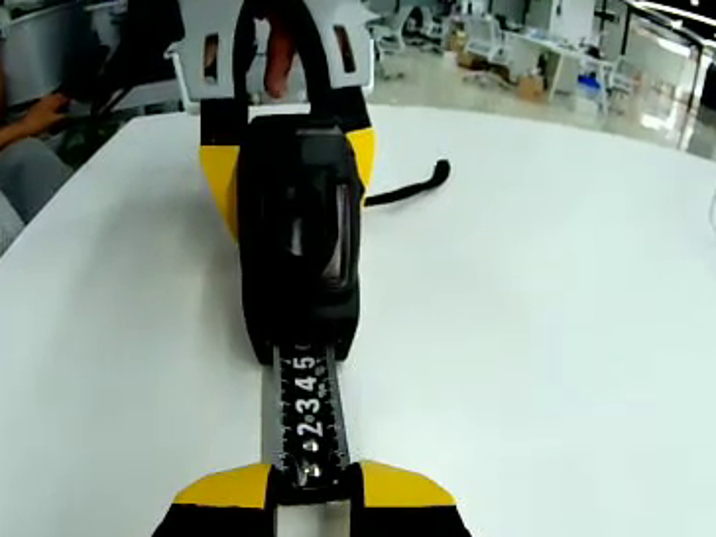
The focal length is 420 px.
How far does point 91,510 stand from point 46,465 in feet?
0.092

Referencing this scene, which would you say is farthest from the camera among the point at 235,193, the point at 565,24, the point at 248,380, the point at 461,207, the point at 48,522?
the point at 565,24

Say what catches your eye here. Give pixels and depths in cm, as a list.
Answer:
- case (299, 229): 14.3 cm

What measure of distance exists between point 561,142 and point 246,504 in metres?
0.509

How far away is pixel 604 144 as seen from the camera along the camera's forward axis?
0.482 meters

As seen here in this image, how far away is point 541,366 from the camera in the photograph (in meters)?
0.176

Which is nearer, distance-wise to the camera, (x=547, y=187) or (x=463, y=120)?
(x=547, y=187)

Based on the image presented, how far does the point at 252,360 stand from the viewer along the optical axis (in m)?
0.168

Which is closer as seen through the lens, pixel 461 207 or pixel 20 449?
pixel 20 449

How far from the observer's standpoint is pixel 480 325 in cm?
19.6

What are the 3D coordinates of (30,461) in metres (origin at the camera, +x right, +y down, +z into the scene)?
(-0.121, 0.075, 0.109)

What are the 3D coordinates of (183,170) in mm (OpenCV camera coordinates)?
(-144, -82, 320)

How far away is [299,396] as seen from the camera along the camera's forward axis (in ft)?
0.453

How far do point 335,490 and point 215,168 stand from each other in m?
0.143

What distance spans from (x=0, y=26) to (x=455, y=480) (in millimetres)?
1310

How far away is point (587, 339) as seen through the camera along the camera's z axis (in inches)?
7.55

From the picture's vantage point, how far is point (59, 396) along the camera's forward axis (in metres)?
0.135

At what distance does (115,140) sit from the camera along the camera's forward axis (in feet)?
1.238
